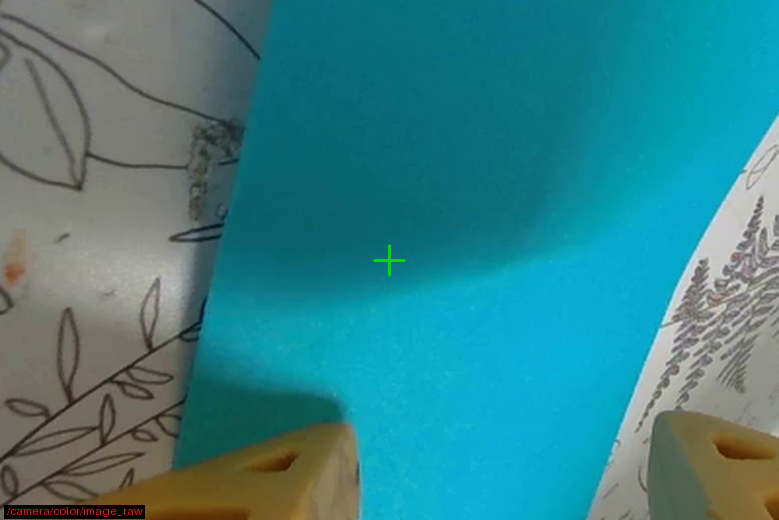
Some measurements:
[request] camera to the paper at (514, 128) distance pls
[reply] 8.4cm
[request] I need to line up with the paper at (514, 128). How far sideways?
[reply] right by 0.1cm
